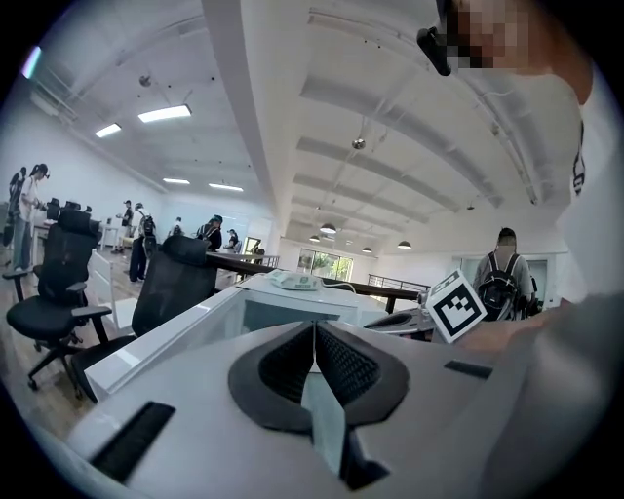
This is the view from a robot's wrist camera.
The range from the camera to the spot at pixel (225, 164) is 14 feet.
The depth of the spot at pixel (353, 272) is 20 feet.
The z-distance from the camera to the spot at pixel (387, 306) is 4 feet.
